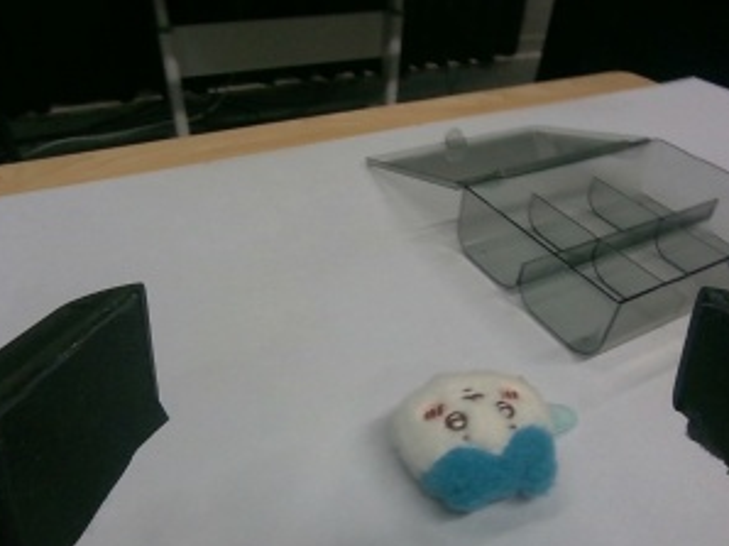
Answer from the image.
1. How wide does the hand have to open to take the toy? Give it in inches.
2.5 inches.
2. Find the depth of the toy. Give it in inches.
8.0 inches.
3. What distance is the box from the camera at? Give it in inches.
13.6 inches.
